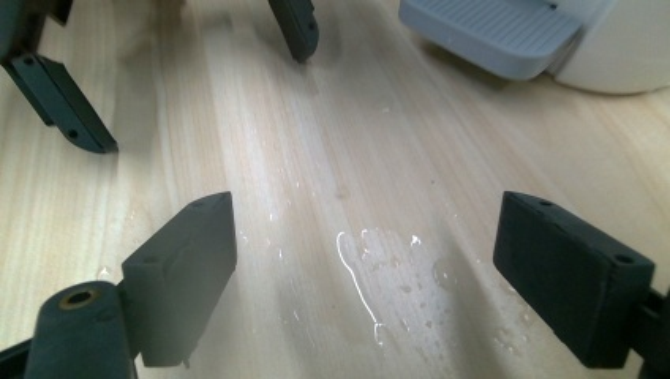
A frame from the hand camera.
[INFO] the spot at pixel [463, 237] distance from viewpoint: 12.3 cm
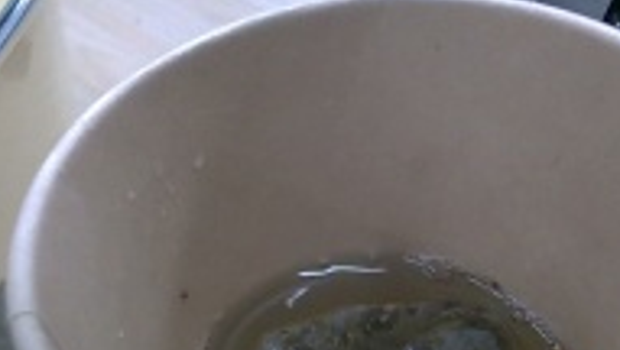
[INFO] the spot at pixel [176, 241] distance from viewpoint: 9.7 cm
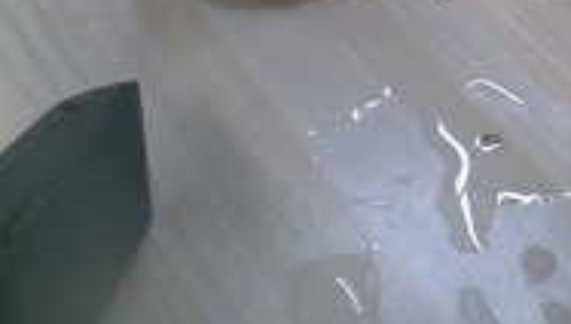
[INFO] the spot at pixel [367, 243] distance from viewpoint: 10.2 cm
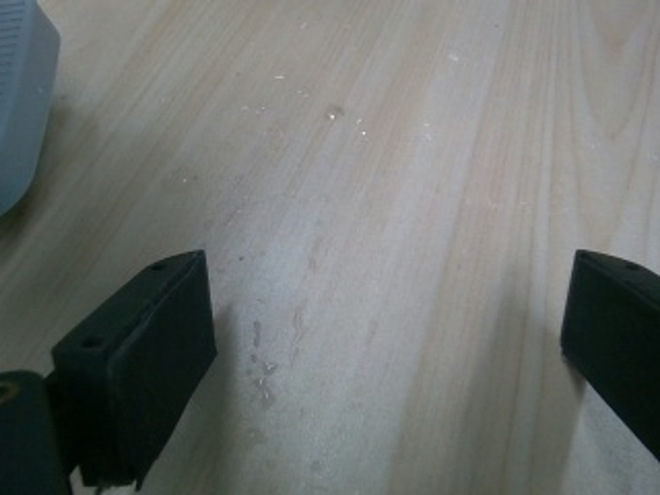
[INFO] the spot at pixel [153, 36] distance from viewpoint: 15.6 cm
